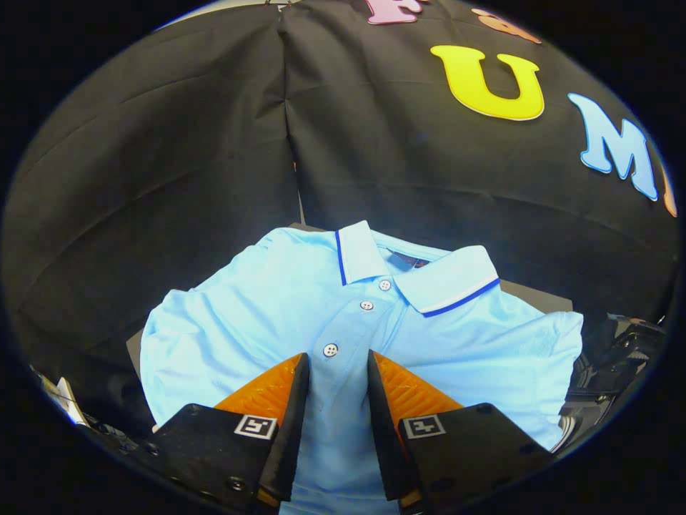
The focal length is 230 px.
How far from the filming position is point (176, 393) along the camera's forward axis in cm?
10.3

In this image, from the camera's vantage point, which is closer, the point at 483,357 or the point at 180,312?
the point at 483,357

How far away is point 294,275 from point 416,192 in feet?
1.886

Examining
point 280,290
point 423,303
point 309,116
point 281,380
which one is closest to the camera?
point 281,380

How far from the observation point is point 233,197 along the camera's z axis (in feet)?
2.013

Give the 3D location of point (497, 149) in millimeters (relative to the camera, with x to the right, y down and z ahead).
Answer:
(426, -352, 477)

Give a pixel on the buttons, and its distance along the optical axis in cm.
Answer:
[330,350], 13.9 cm

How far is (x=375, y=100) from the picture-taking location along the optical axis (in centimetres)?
53.3

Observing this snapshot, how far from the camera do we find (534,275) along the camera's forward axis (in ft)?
1.938

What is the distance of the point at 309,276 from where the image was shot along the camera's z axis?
0.217 metres

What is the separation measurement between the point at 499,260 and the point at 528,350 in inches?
26.08

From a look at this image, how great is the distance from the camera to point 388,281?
19.6 cm

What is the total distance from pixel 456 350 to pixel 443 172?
2.047 ft

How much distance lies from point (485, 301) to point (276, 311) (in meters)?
0.172

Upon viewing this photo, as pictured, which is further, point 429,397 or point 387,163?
point 387,163

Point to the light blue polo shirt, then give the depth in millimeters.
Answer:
(279, 322), 173 millimeters

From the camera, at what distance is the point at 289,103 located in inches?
23.47

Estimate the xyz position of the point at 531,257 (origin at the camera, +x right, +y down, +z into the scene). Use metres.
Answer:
(0.603, -0.008, 0.573)

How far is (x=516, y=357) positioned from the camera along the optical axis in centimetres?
11.0
